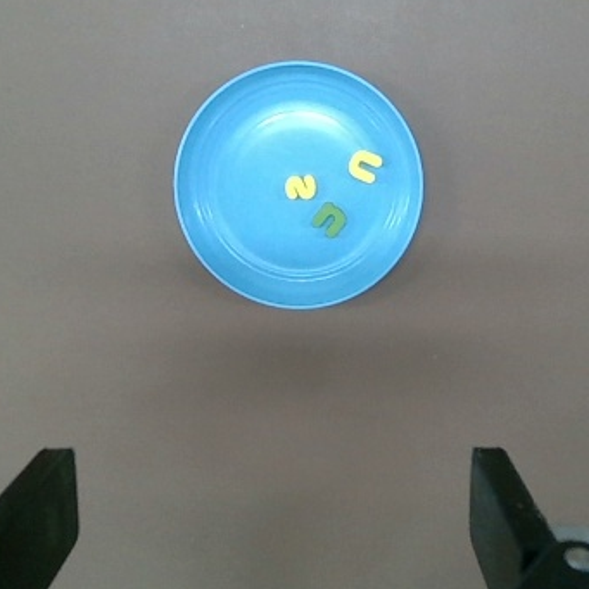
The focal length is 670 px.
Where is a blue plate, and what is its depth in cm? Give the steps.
Location: (287, 120)
Endpoints: (175, 185), (422, 185)
Size in pixels = 422 - 175 = 247 px
Real size ≈ 19.6 cm
Distance from the camera = focal length · real size / size in pixels = 670 · 19.6 / 247 = 53.2 cm
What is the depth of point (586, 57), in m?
0.53
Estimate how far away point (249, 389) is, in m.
0.58
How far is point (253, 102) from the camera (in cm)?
53.5
